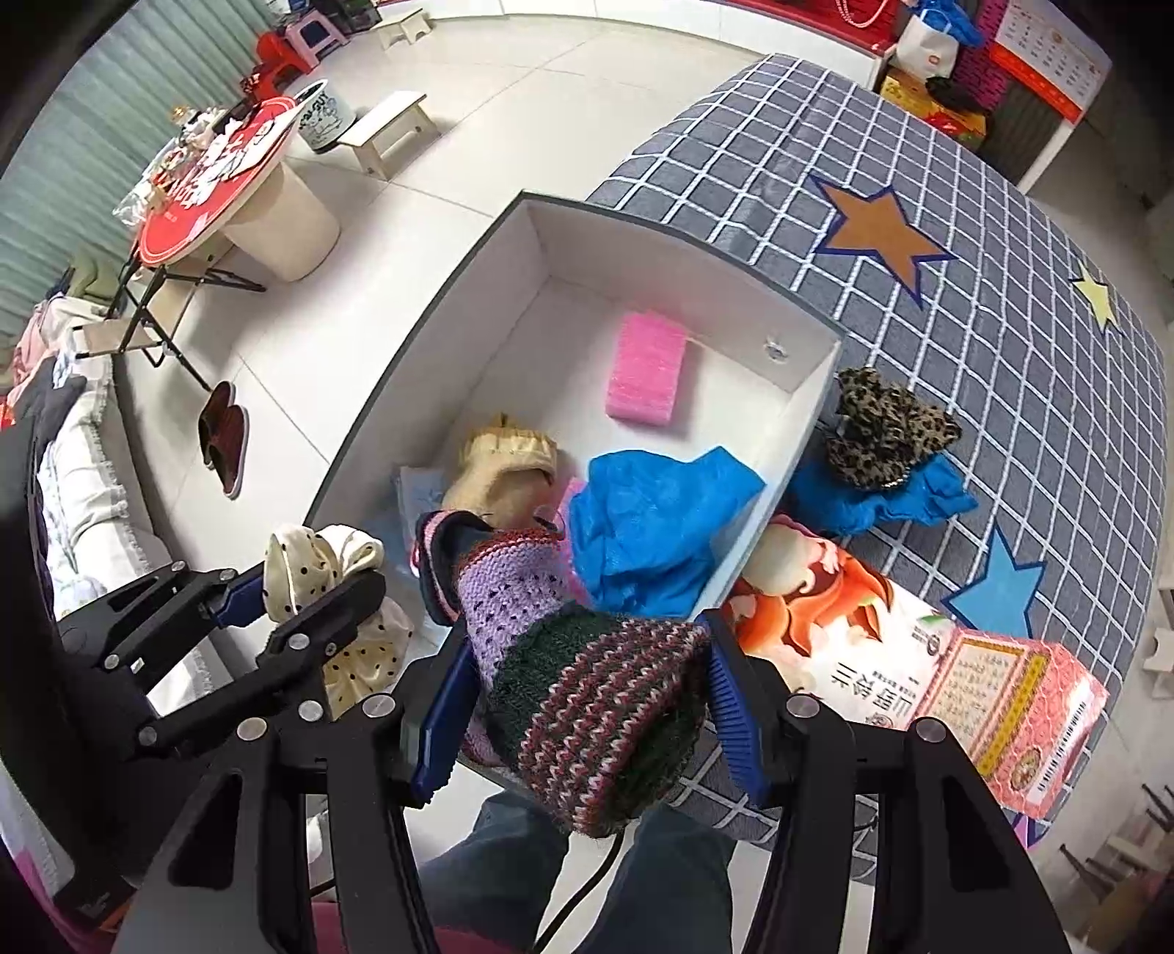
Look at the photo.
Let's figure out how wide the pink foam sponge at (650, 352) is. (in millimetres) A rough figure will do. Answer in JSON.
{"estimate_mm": 41}
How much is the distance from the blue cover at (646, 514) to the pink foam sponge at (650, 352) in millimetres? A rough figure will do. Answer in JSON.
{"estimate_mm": 113}
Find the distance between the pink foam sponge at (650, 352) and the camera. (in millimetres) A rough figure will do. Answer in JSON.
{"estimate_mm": 277}
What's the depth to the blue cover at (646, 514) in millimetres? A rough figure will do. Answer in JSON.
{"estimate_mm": 230}
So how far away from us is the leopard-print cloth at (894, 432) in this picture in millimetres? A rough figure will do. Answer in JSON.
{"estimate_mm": 235}
